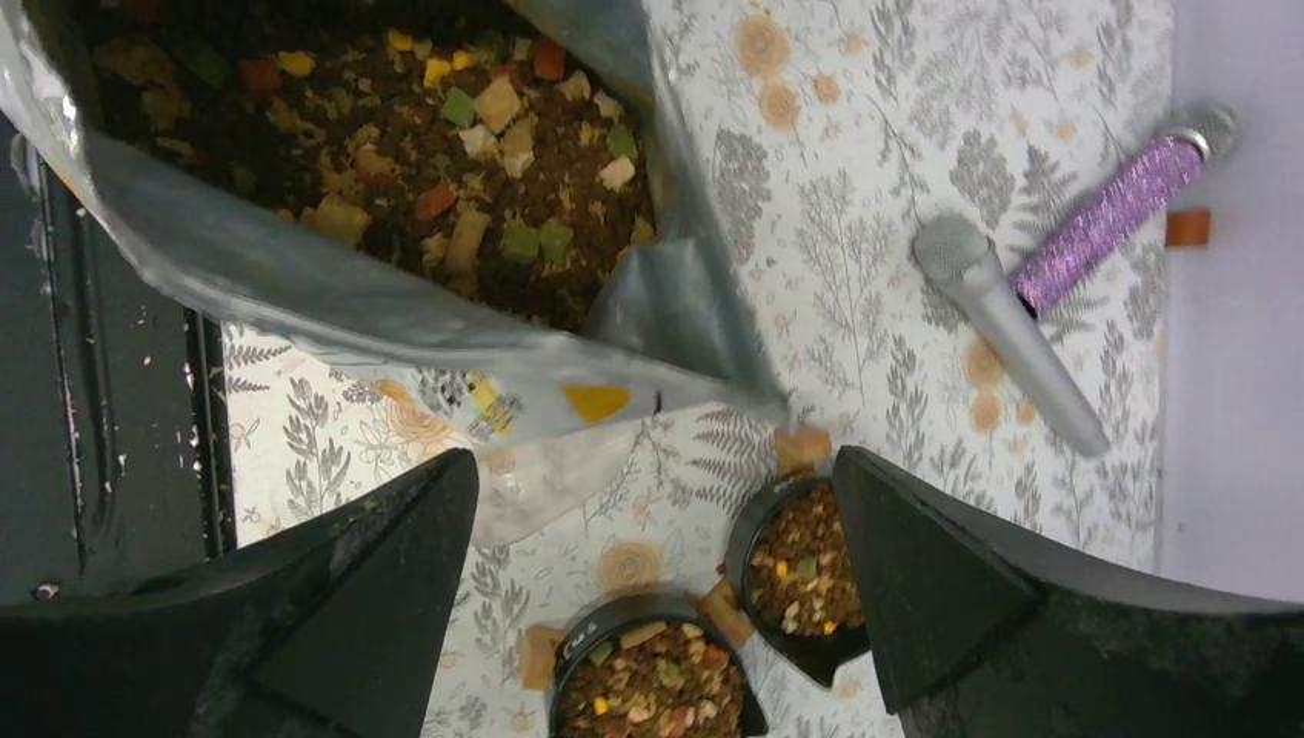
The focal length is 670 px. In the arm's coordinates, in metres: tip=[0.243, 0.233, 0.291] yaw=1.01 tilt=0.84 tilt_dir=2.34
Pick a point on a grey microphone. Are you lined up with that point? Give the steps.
Grey microphone: at (1006, 331)
Spot straight below the gripper: (542, 378)
Offset right in the image ~ 0.332 m
Offset up in the image ~ 0.029 m
Image right, in the arm's axes = (cos(yaw), sin(yaw)) = (cos(1.01), sin(1.01)) = (0.532, 0.847)
Image up, in the arm's axes = (-sin(yaw), cos(yaw)) = (-0.847, 0.532)
Move = offset right * image right + offset up * image up = 0.332 * (0.532, 0.847) + 0.029 * (-0.847, 0.532) = (0.152, 0.297) m
Goal = tip + move = (0.243, 0.233) + (0.152, 0.297) = (0.395, 0.530) m
Distance to move = sqrt(0.152**2 + 0.297**2) = 0.334 m
Lined up (within 0.02 m)? 0.334 >= 0.02, so no
